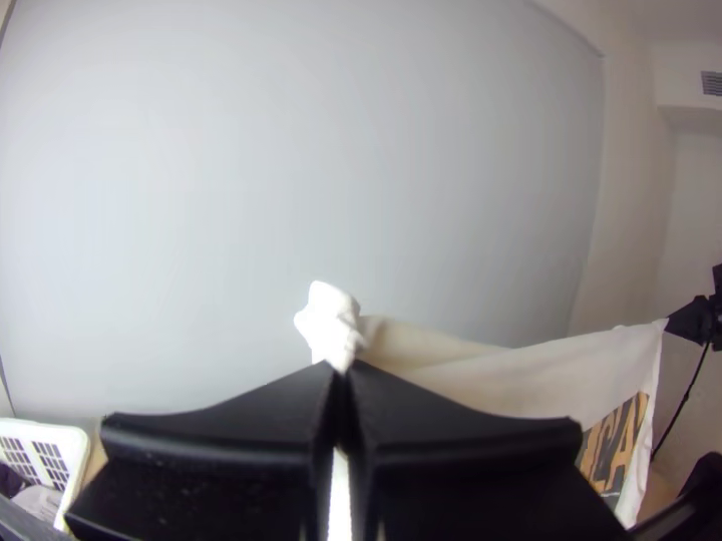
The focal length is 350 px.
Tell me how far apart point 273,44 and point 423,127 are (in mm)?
380

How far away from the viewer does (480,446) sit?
0.039 meters

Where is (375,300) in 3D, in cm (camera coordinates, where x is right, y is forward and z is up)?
(3.4, 80.7, -6.9)

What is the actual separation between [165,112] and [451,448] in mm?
739

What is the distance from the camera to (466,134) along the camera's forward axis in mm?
775

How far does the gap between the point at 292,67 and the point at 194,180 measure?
30.8 cm

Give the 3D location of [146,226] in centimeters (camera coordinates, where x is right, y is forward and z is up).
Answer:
(-43.4, 60.5, 9.2)

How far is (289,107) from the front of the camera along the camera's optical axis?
63.8 cm

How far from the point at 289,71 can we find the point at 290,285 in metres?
0.457

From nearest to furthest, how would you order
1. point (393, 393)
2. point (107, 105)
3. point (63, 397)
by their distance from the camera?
point (393, 393), point (107, 105), point (63, 397)

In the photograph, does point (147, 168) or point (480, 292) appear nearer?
point (147, 168)

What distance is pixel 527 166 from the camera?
859 millimetres

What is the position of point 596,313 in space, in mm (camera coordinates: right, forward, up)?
(955, 1158, -165)

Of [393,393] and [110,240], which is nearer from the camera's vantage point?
[393,393]

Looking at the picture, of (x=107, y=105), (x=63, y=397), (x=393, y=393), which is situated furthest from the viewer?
(x=63, y=397)

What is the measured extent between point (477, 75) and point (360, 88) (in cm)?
32.4

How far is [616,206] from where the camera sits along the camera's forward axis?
1.051 metres

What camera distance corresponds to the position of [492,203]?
0.850 m

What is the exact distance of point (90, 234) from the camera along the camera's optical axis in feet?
1.850

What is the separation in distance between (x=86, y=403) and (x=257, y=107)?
835 millimetres

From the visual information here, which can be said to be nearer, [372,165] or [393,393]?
[393,393]

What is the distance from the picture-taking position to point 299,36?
1.960 feet

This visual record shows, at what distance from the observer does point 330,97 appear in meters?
0.657
